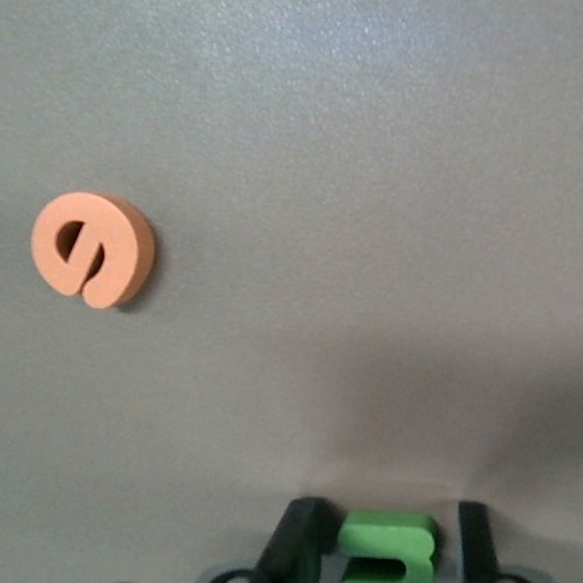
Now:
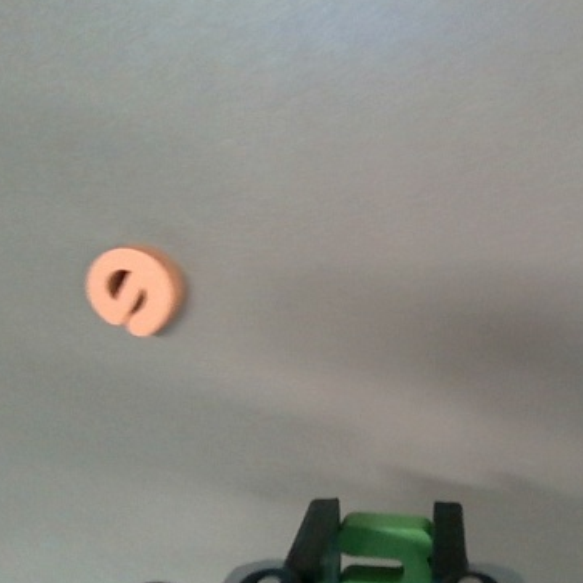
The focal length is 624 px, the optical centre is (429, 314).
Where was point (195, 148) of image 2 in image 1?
[164, 67]
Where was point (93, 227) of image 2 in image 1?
[43, 174]
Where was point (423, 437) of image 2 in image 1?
[461, 430]
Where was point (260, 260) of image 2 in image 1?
[248, 205]
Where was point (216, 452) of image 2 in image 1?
[197, 460]
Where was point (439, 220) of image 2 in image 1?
[470, 140]
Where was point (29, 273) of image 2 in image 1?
out of view
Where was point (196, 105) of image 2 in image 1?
[165, 12]
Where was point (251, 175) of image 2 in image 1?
[233, 97]
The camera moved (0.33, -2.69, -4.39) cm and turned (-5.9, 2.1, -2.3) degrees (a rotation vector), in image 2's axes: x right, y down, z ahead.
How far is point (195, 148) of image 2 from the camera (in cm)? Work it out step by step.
In image 1: (164, 67)
Lens distortion: small
Without the rotation = (164, 67) rotated by (5.9, -2.1, 2.3) degrees = (135, -28)
Disparity in y = -28 - 148 = -176 px
Pixels from centre = -28 - 314 = -342 px
Depth = (focal length · move down - pixels from centre · move ahead) / disparity = (624 · (-2.69) - (-342) · (-4.39)) / (-176) = (-1678.56 - 1501.38) / (-176) = -3179.94 / (-176) = 18.1 cm
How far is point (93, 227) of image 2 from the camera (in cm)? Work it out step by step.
In image 1: (43, 174)
Lens distortion: small
Without the rotation = (43, 174) rotated by (5.9, -2.1, 2.3) degrees = (6, 83)
Disparity in y = 83 - 227 = -144 px
Pixels from centre = 83 - 314 = -231 px
Depth = (focal length · move down - pixels from centre · move ahead) / disparity = (624 · (-2.69) - (-231) · (-4.39)) / (-144) = (-1678.56 - 1014.09) / (-144) = -2692.65 / (-144) = 18.7 cm
